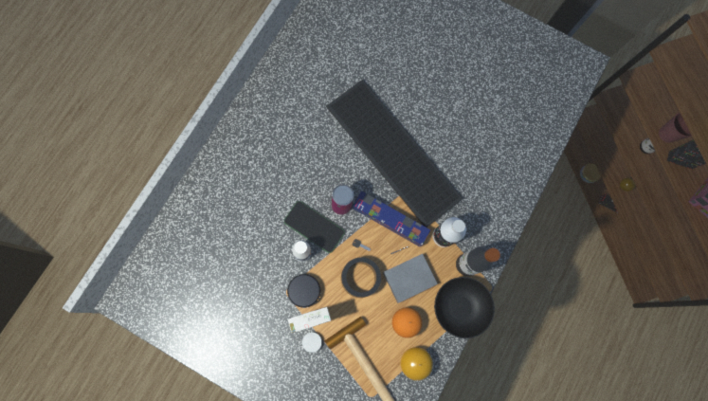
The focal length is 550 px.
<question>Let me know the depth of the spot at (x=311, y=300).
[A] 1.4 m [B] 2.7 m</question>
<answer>A</answer>
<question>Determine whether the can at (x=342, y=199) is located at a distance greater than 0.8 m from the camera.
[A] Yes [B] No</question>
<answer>A</answer>
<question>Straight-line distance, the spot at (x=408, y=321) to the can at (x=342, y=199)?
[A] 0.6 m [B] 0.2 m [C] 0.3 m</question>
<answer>C</answer>
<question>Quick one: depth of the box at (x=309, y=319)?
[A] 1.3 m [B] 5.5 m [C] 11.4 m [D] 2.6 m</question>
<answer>A</answer>
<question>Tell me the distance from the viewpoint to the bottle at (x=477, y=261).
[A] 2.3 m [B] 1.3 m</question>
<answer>B</answer>
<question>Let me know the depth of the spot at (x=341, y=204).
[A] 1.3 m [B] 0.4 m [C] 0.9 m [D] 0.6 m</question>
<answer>A</answer>
